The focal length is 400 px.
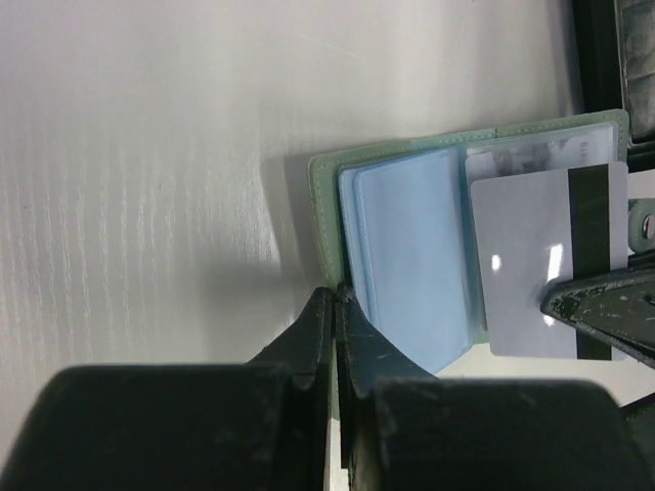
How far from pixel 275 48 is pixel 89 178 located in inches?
2.92

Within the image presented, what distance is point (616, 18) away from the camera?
17.8cm

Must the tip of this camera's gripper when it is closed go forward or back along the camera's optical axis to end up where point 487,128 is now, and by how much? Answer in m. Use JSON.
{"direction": "forward", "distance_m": 0.022}

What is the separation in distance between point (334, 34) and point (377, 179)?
5.7 cm

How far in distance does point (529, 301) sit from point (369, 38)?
0.13 metres

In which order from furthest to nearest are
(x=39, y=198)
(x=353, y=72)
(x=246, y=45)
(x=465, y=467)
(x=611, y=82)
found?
1. (x=611, y=82)
2. (x=353, y=72)
3. (x=246, y=45)
4. (x=39, y=198)
5. (x=465, y=467)

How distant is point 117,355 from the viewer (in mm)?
127

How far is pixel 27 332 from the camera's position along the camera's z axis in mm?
115

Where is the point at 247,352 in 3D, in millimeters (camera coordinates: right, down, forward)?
(-32, 39, 148)

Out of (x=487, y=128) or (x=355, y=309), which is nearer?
(x=355, y=309)

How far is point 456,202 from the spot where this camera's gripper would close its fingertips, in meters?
0.07

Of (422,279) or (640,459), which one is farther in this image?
(422,279)

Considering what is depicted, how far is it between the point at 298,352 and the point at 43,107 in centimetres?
9.8

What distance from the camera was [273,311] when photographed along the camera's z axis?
151 mm

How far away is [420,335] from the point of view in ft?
0.55

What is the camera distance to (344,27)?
14.8 centimetres

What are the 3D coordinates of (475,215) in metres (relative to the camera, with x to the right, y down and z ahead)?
(0.060, -0.013, 0.168)

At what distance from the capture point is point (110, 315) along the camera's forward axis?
0.408ft

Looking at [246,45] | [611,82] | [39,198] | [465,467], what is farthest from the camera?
[611,82]

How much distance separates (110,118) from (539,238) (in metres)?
0.16

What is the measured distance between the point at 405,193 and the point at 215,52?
0.270 ft

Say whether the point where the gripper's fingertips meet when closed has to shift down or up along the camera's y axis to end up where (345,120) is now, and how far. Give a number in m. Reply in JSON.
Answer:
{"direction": "up", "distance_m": 0.068}

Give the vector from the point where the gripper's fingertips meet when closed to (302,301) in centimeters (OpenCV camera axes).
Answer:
(-1.3, 0.2, 0.7)

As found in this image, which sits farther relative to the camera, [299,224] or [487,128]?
[487,128]

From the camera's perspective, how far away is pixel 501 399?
32 millimetres

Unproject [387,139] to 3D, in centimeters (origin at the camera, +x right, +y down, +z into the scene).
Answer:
(2.2, -4.4, 16.4)

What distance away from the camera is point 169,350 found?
0.14 meters
